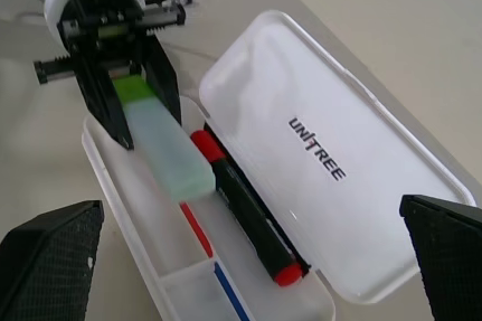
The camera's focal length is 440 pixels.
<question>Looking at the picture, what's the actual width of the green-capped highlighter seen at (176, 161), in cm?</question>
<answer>2.7 centimeters</answer>
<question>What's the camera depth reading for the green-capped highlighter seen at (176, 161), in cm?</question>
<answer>23.5 centimeters</answer>
